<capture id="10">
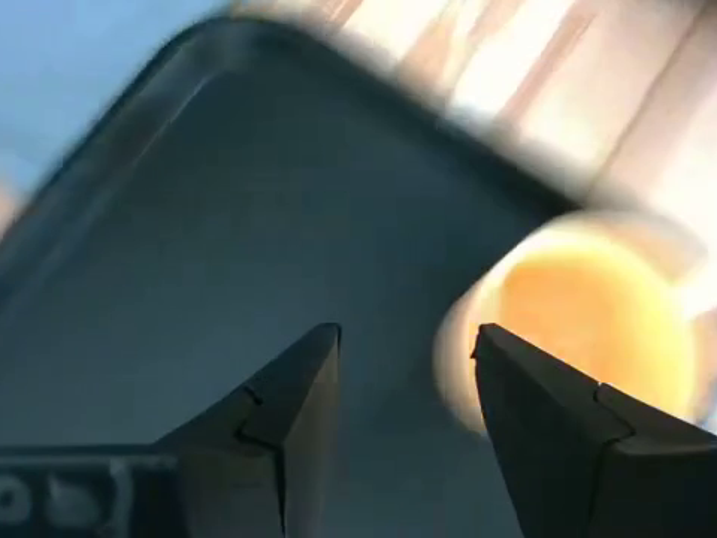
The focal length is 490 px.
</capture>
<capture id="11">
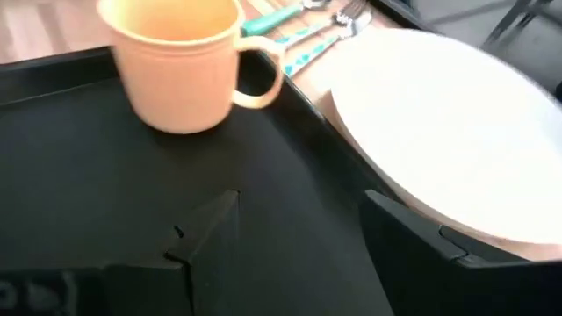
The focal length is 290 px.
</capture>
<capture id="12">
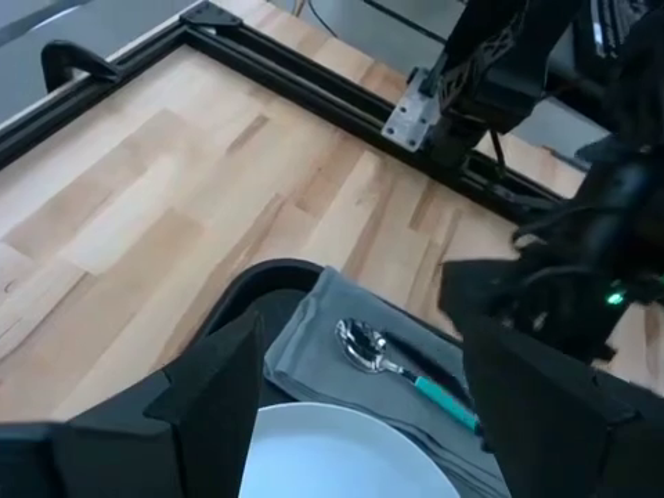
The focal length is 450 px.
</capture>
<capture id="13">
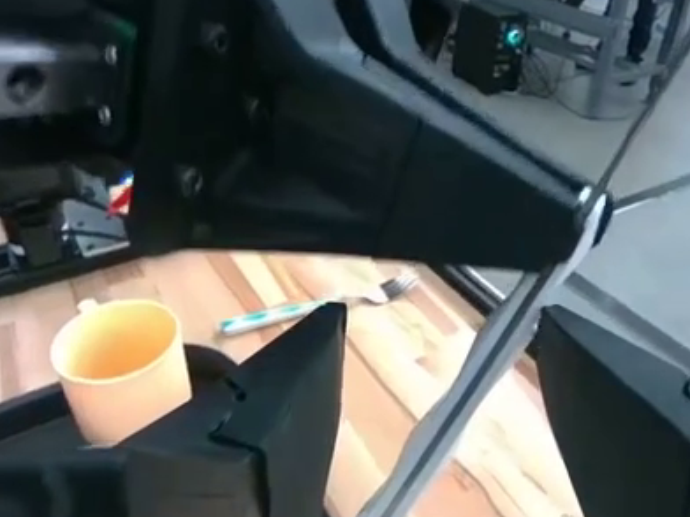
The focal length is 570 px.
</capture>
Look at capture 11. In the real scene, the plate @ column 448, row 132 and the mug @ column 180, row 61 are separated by 267 mm, point to point.
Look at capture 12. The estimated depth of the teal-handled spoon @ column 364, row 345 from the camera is 397 mm.
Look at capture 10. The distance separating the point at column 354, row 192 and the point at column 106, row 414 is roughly 180 mm.
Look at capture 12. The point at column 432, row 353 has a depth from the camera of 414 mm.
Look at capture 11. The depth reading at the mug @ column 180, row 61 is 170 mm.
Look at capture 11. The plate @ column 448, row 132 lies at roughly 295 mm from the camera.
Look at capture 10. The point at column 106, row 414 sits 261 mm from the camera.
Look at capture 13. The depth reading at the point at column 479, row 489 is 426 mm.
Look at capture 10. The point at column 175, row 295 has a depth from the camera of 272 mm.
